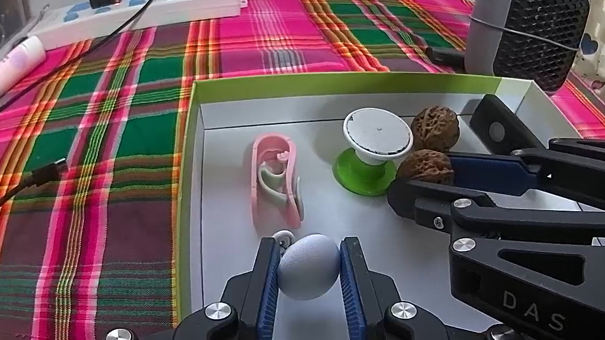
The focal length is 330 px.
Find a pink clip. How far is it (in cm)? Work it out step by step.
Pixel: (280, 185)
Edge pixels: (250, 184), (298, 179)
Size in the image = sqrt((298 - 250)^2 + (184 - 179)^2) = 48 px
Real size: about 2.2 cm
Distance = focal length * real size / size in the image = 330 * 2.2 / 48 = 15.1 cm
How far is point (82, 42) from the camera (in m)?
0.273
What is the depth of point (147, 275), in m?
0.126
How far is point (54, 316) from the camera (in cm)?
10.4
